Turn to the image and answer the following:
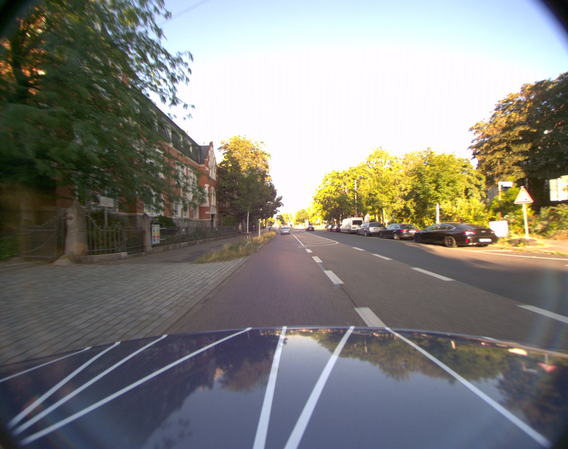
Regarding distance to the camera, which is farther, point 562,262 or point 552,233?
point 552,233

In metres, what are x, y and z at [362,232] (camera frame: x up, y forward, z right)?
(-0.67, 24.90, 9.60)

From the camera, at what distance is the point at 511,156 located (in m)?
22.3

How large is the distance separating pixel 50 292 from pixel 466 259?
12649mm

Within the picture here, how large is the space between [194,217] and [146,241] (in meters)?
19.1

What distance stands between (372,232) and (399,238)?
20.2 ft

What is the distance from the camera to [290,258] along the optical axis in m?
8.82

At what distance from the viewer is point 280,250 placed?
43.4 ft

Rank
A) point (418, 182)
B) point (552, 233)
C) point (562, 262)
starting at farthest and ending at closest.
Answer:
point (418, 182) > point (552, 233) > point (562, 262)

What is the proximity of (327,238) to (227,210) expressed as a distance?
22413 mm

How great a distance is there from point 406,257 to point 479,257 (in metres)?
2.79

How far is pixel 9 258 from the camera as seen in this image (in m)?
7.66

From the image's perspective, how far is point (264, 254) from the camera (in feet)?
38.2

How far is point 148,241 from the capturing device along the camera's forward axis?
9773 mm

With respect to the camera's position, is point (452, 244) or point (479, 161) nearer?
point (452, 244)

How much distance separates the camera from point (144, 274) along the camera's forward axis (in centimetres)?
670

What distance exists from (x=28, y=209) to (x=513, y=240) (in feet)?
76.0

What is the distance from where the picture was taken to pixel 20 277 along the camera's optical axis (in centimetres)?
601

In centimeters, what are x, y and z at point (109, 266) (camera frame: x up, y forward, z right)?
(-153, 768, -677)

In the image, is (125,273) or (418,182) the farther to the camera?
(418,182)

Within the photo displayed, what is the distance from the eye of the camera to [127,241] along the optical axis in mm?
8740

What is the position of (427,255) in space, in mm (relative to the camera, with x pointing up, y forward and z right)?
(-1221, 8384, 6004)

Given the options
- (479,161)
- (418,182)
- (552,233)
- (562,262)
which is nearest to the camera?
(562,262)
